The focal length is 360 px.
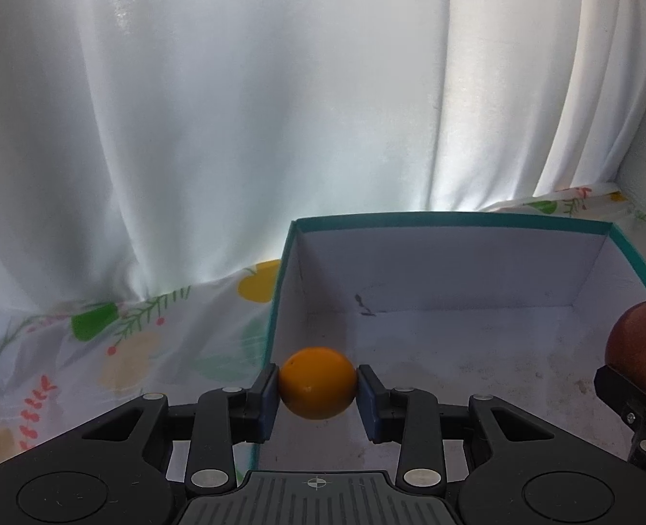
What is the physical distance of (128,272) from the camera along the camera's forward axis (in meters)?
0.333

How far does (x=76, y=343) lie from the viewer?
1.015 feet

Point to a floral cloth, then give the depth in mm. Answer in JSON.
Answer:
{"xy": [48, 354], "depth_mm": 294}

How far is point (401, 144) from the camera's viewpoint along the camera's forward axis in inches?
13.18

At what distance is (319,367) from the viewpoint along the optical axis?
12.9 centimetres

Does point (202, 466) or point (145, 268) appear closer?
point (202, 466)

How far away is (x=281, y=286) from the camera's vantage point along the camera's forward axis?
0.699ft

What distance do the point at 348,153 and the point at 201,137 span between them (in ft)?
0.447

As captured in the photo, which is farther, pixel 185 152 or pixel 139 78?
pixel 185 152

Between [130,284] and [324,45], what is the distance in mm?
300

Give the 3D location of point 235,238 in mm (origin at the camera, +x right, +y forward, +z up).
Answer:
(-87, 352, 25)

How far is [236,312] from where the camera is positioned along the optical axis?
13.33 inches

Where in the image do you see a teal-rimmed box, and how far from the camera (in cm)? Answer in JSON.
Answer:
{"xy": [454, 221], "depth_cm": 26.0}

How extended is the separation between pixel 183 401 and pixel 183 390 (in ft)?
0.037

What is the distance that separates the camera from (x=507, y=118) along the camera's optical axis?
34.0cm

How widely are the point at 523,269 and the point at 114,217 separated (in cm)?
36.9

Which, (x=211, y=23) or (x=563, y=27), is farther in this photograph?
(x=563, y=27)

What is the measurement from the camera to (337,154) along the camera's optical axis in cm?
32.7

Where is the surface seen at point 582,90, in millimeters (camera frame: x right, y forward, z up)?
(318, 319, 217)
